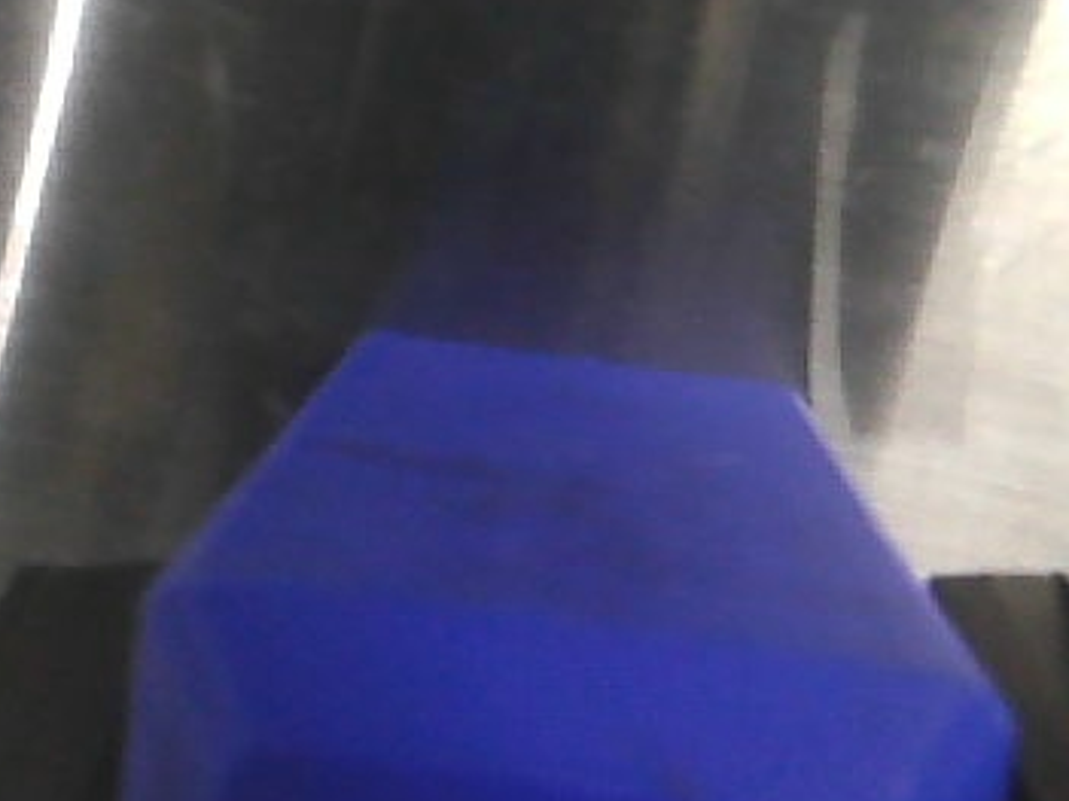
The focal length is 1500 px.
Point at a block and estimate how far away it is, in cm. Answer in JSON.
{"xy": [568, 571], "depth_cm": 8.1}
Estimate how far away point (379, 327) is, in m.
0.136
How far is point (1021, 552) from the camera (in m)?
0.141
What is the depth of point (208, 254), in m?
0.136
